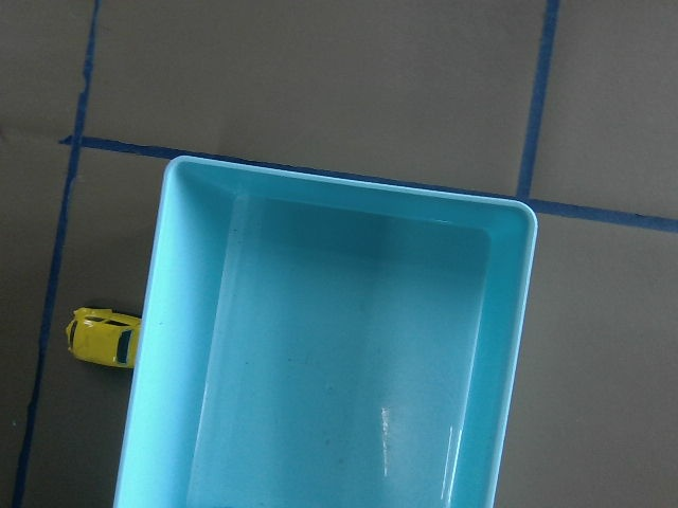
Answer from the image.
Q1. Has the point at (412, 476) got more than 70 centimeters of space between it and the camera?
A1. No.

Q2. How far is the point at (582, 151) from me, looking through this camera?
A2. Roughly 39.1 centimeters.

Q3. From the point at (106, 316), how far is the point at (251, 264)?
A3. Roughly 13.5 centimeters.

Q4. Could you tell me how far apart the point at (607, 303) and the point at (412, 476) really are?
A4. Roughly 20.9 centimeters.

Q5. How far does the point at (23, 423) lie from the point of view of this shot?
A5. Roughly 46.2 centimeters.

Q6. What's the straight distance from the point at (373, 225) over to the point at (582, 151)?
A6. Roughly 17.7 centimeters.

